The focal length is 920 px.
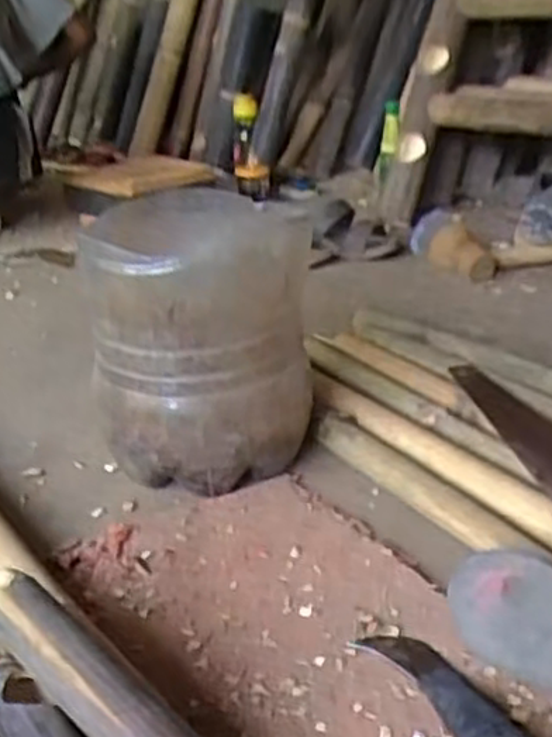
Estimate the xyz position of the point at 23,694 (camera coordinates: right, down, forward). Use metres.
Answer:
(-0.184, 0.237, 0.649)

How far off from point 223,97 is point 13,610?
1.92 meters

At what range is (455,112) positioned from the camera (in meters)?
1.79

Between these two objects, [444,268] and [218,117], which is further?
[218,117]

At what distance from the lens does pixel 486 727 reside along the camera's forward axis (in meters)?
0.61

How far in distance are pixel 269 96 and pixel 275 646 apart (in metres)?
1.74

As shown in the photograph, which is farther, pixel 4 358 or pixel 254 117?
pixel 254 117

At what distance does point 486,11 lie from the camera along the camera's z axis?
186.7cm

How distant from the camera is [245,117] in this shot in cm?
227.2

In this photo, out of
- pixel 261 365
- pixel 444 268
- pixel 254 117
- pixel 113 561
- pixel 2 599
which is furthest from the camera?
pixel 254 117

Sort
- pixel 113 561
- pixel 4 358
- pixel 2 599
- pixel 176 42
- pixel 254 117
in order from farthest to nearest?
pixel 176 42, pixel 254 117, pixel 4 358, pixel 113 561, pixel 2 599

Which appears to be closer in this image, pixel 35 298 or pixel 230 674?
pixel 230 674

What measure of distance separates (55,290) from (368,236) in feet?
1.93

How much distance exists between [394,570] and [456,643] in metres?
0.11

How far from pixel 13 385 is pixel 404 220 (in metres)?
0.92

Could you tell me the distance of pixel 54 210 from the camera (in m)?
2.00

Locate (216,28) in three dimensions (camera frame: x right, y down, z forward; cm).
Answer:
(-15.9, -88.7, 249.1)

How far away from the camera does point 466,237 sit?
1.56m

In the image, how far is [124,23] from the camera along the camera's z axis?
2.71 metres

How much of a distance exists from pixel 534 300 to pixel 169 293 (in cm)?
79.6

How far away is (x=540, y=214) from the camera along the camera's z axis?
1.60 m

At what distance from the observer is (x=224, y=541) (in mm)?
877

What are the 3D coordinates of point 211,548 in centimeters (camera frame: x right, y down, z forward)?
(-6.1, 17.3, 87.0)
